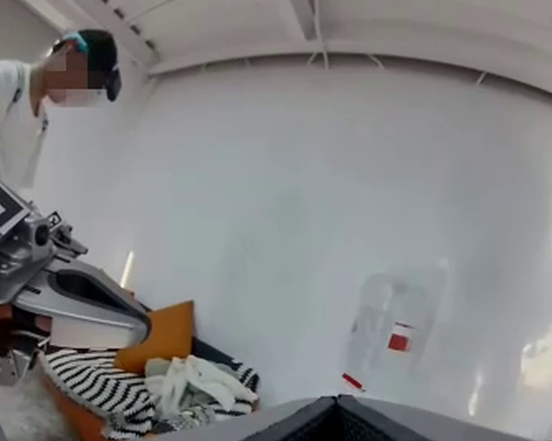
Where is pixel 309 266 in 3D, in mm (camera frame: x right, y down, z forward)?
(156, 215, 1148)

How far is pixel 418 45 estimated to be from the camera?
114.4cm

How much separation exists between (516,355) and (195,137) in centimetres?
229.5

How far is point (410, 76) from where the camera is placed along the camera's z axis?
1245 millimetres

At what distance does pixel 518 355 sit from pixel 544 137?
109.3cm

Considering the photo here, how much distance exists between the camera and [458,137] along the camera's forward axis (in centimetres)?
101.3

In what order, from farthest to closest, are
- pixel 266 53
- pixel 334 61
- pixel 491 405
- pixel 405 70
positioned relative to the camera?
pixel 266 53
pixel 334 61
pixel 405 70
pixel 491 405

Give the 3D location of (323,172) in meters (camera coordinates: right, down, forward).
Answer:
(0.236, -0.252, 1.283)

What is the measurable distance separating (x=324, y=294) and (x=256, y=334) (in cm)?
40.5

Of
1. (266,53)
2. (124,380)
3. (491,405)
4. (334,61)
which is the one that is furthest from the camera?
(266,53)

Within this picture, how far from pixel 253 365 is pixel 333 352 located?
0.424 m

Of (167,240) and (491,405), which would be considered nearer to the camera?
(491,405)

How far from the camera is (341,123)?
1.339 m

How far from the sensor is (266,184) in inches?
55.93

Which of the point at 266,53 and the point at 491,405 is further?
the point at 266,53

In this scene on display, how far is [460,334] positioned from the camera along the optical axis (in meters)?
0.747

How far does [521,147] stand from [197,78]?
245.0 cm

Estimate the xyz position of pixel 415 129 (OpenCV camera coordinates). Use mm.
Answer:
(679, -491, 1130)

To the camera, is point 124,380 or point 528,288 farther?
point 124,380

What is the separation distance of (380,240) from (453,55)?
3.710 feet

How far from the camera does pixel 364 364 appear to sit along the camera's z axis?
0.721 meters

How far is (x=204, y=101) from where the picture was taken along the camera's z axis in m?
1.996

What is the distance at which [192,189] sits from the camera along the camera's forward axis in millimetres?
1692
